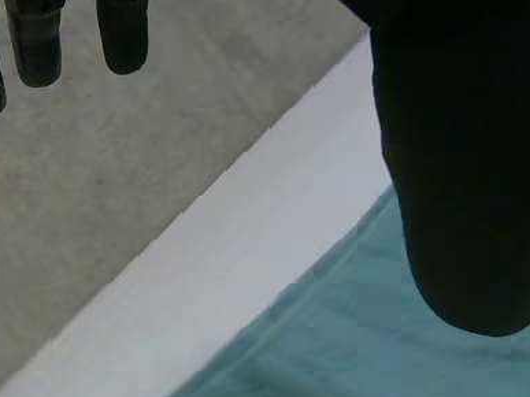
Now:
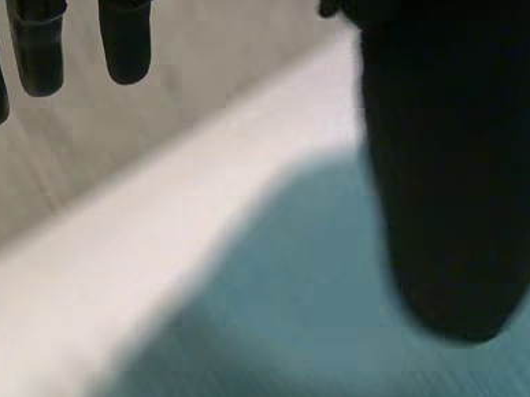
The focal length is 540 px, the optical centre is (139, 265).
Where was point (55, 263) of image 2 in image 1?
[281, 163]
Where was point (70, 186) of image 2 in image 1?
[271, 99]
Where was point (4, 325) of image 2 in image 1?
[252, 219]
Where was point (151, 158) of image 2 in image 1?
[343, 55]
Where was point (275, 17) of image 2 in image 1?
out of view
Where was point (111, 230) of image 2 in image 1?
[329, 121]
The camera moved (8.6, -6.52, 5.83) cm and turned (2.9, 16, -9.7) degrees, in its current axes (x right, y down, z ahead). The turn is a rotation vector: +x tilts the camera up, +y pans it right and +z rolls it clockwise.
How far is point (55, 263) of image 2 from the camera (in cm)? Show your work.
In image 1: (281, 163)
Lens distortion: small
Without the rotation = (281, 163) rotated by (-2.9, -16, 9.7) degrees = (139, 206)
Disparity in x = 139 - 55 = 84 px
Pixels from centre = 139 - 139 = 0 px
Depth = (focal length × move right - pixels from centre × move ahead) / disparity = (540 × 8.6 - 0 × 5.83) / 84 = (4644 - 0) / 84 = 4644 / 84 = 55.3 cm
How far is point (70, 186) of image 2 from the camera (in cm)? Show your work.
In image 1: (271, 99)
Lens distortion: small
Without the rotation = (271, 99) rotated by (-2.9, -16, 9.7) degrees = (140, 144)
Disparity in x = 140 - 70 = 70 px
Pixels from centre = 140 - 139 = 1 px
Depth = (focal length × move right - pixels from centre × move ahead) / disparity = (540 × 8.6 - 1 × 5.83) / 70 = (4644 - 5.83) / 70 = 4638.17 / 70 = 66.3 cm
